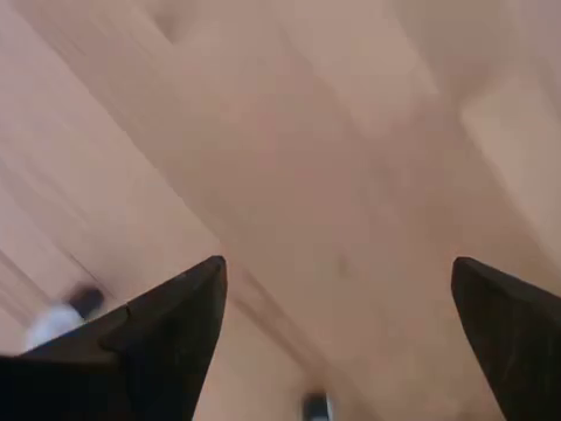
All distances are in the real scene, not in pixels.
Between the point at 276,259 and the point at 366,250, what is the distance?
0.050 meters

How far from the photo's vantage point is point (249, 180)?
20.3cm

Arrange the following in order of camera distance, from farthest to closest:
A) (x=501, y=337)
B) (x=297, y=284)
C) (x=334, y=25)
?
(x=297, y=284), (x=334, y=25), (x=501, y=337)

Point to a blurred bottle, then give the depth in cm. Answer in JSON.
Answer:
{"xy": [56, 321], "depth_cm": 22.6}

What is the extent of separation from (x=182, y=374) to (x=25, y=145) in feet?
0.589

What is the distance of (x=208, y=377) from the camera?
23.1 centimetres

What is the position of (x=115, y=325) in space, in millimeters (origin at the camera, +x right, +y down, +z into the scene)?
(-27, 19, 66)

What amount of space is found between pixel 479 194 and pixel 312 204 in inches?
3.62

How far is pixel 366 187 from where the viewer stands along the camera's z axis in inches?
7.93

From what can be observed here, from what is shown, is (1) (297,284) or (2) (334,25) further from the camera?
(1) (297,284)

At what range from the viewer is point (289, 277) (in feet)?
0.704

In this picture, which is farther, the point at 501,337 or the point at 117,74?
the point at 117,74

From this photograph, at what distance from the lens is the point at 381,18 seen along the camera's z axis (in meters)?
0.182

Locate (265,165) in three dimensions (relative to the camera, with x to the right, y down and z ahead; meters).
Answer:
(-0.007, -0.024, 0.201)

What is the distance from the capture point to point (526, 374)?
0.244 ft

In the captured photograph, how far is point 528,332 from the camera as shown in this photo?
7.4 cm

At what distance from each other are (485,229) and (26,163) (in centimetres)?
24.8

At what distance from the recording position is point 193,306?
0.268ft
